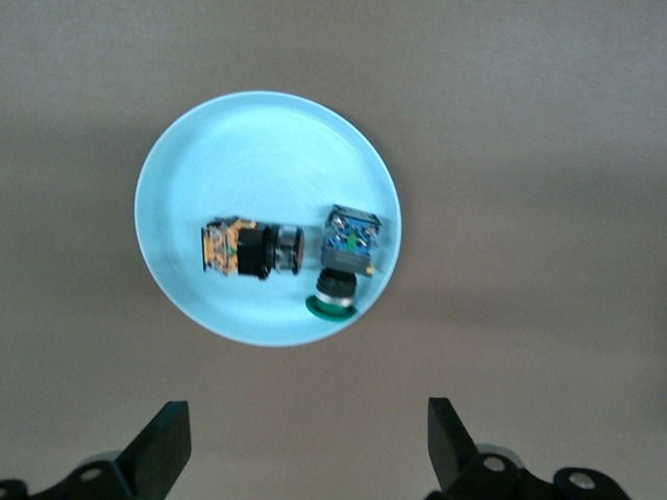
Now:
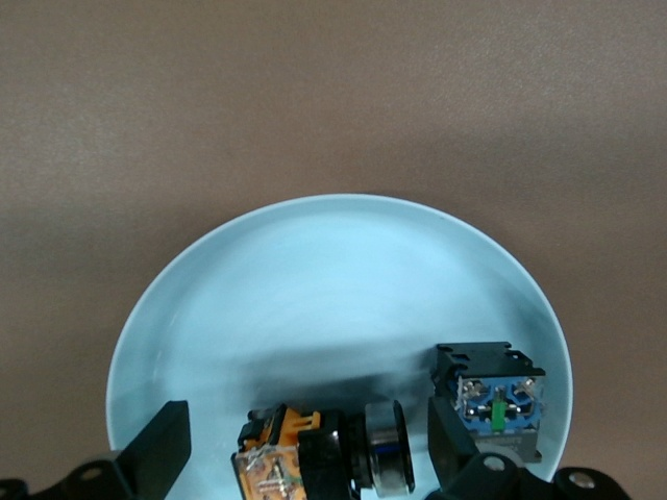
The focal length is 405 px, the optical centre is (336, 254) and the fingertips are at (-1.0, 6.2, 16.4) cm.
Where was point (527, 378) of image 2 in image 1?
[371, 225]
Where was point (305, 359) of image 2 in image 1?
[254, 193]
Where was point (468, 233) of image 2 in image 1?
[364, 143]
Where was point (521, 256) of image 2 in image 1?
[389, 165]
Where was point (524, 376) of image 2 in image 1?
[369, 223]
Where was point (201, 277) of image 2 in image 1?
[204, 127]
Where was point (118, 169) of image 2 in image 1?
[170, 48]
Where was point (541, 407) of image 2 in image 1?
[376, 245]
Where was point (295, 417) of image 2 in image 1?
[241, 221]
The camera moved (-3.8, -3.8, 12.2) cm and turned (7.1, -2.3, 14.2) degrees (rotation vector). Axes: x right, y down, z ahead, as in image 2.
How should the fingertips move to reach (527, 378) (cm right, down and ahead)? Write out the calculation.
Match in image 1: (371, 225)
Lens distortion: small
Corrected for the turn = (371, 225) rotated by (-7.1, 2.3, -14.2) degrees = (385, 265)
Parallax in x = 385 - 527 = -142 px
Pixels from centre = 385 - 336 = 49 px
Depth = (focal length * move right - pixels from centre * move ahead) / parallax = (405 * (-3.8) - 49 * 12.2) / (-142) = (-1539 - 597.8) / (-142) = -2136.8 / (-142) = 15.0 cm
Right of the camera = (x - centre x) * depth / focal length = (527 - 336) * 15.0 / 405 = 7.1 cm
Down from the camera = (y - centre y) * depth / focal length = (378 - 254) * 15.0 / 405 = 4.6 cm
Offset = (right, down, depth) - fingertips = (7.1, 4.6, 15.0) - (-1.0, 6.2, 16.4) = (8.1, -1.6, -1.4) cm
Between the fingers? no
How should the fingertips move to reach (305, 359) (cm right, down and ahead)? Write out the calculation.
Match in image 1: (254, 193)
Lens distortion: small
Corrected for the turn = (254, 193) rotated by (-7.1, 2.3, -14.2) degrees = (265, 263)
Parallax in y = 263 - 359 = -96 px
Pixels from centre = 263 - 254 = 9 px
Depth = (focal length * move down - pixels from centre * move ahead) / parallax = (405 * (-3.8) - 9 * 12.2) / (-96) = (-1539 - 109.8) / (-96) = -1648.8 / (-96) = 17.2 cm
Right of the camera = (x - centre x) * depth / focal length = (305 - 336) * 17.2 / 405 = -1.3 cm
Down from the camera = (y - centre y) * depth / focal length = (359 - 254) * 17.2 / 405 = 4.5 cm
Offset = (right, down, depth) - fingertips = (-1.3, 4.5, 17.2) - (-1.0, 6.2, 16.4) = (-0.3, -1.7, 0.8) cm
Between the fingers? maybe
